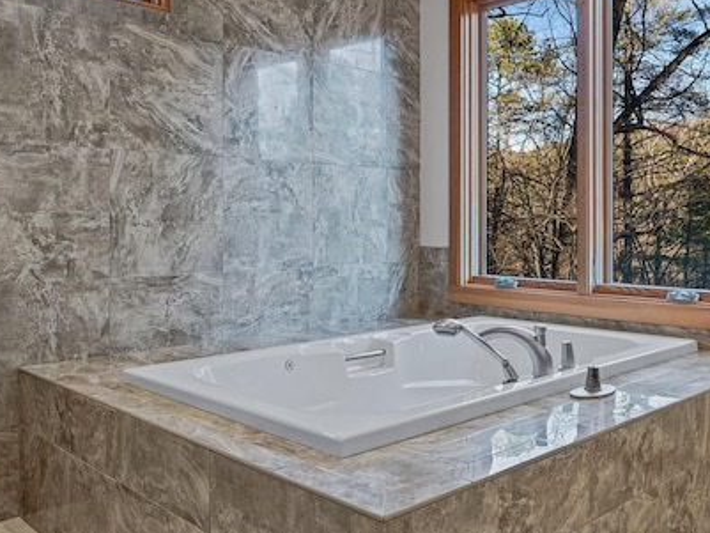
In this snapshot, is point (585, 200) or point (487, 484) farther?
point (585, 200)

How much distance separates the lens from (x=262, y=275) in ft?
10.4

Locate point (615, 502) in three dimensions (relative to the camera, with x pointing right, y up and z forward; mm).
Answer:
(616, -553, 1740)

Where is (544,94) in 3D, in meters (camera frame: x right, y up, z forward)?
(0.89, 0.81, 3.33)

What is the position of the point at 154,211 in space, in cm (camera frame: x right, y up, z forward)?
(-76, 21, 282)

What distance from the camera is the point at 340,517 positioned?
4.32ft

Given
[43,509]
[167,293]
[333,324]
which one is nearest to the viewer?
[43,509]

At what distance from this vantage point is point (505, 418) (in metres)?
1.81

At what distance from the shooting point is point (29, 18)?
8.12ft

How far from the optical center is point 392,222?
12.1 feet

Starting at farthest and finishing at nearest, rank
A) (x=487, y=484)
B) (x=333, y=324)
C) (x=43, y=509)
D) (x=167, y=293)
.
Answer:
1. (x=333, y=324)
2. (x=167, y=293)
3. (x=43, y=509)
4. (x=487, y=484)

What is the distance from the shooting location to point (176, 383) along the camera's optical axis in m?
2.08

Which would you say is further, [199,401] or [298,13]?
[298,13]

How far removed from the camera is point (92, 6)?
8.55ft

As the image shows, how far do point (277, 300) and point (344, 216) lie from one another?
533mm

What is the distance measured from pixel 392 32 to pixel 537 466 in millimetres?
2638

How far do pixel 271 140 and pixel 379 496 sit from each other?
6.90 feet

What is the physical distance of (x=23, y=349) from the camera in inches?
101

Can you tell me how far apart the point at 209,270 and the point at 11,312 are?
2.45 ft

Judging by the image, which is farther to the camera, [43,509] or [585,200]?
[585,200]

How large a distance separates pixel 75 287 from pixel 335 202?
48.7 inches

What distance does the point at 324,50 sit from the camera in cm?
334

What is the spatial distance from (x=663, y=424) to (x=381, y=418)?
0.77 metres
